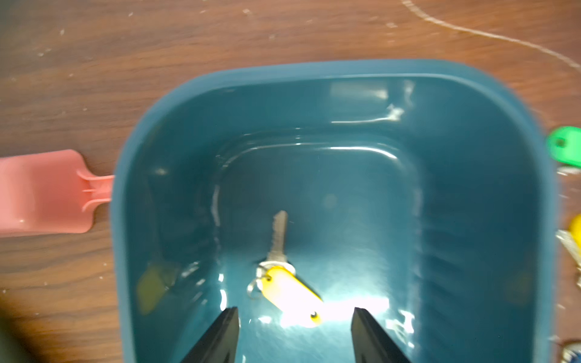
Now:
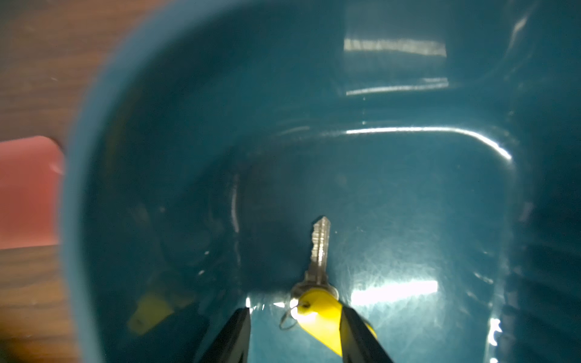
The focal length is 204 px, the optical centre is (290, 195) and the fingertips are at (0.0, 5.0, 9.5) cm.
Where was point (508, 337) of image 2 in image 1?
[418, 300]
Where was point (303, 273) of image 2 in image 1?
[266, 254]
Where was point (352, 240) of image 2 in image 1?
[304, 229]
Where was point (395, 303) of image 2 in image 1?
[337, 278]
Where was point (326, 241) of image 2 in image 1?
[285, 229]
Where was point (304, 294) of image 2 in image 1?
[267, 270]
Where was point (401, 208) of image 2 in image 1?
[337, 205]
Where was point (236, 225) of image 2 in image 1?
[216, 216]
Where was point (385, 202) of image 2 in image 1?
[326, 200]
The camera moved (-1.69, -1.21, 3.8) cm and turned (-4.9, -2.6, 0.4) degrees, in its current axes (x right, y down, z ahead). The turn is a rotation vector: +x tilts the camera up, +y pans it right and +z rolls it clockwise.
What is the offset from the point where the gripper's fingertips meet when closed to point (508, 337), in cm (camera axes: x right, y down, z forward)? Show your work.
In image 1: (418, 300)
Lens distortion: small
Corrected for the turn = (418, 300) rotated by (4.9, 2.6, -0.4) degrees = (427, 281)
Parallax in x = 427 − 508 = -81 px
Pixels from centre = 427 − 290 = 137 px
Depth = (focal length × move right − pixels from centre × move ahead) ÷ parallax = (204 × (-1.69) − 137 × 3.8) ÷ (-81) = (-344.76 − 520.6) ÷ (-81) = -865.36 ÷ (-81) = 10.7 cm
Right of the camera ≈ 11.6 cm
Down from the camera ≈ 7.0 cm
From the fingertips = (right, down, depth) − fingertips = (11.6, 7.0, 10.7) − (0.0, 5.0, 9.5) = (11.6, 2.0, 1.2) cm
Is that point where the fingertips would close? no
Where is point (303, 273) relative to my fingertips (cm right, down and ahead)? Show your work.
In image 1: (266, 254)
Lens distortion: small
Corrected for the turn = (266, 254) rotated by (4.9, 2.6, -0.4) degrees = (276, 235)
Parallax in y = 235 − 273 = -38 px
Pixels from centre = 235 − 195 = 40 px
Depth = (focal length × move down − pixels from centre × move ahead) ÷ parallax = (204 × (-1.21) − 40 × 3.8) ÷ (-38) = (-246.84 − 152) ÷ (-38) = -398.84 ÷ (-38) = 10.5 cm
Right of the camera ≈ 0.7 cm
Down from the camera ≈ 3.7 cm
From the fingertips = (right, down, depth) − fingertips = (0.7, 3.7, 10.5) − (0.0, 5.0, 9.5) = (0.7, -1.3, 1.0) cm
Is that point where the fingertips would close? maybe
